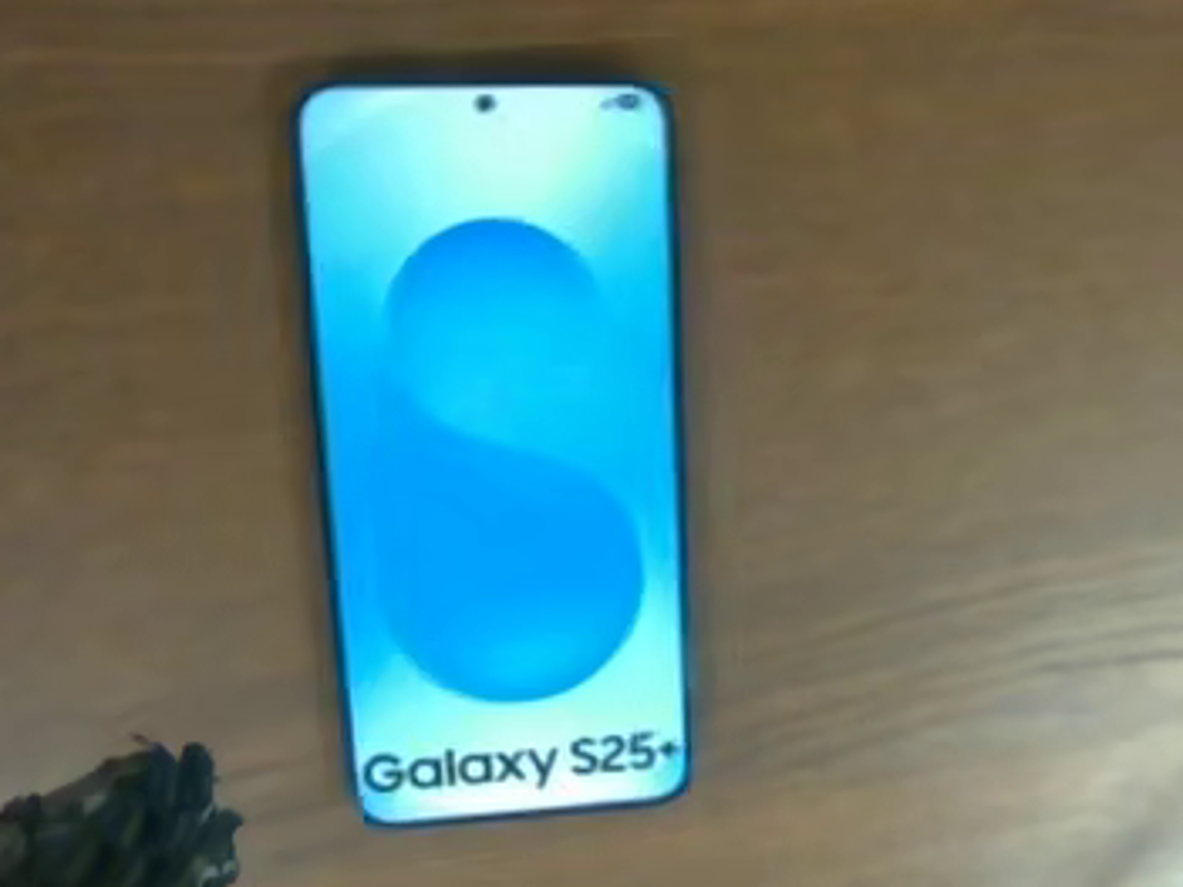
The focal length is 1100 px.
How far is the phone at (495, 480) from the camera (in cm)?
23.6
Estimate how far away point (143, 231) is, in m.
0.220
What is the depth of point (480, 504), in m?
0.233
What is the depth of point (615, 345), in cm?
23.2
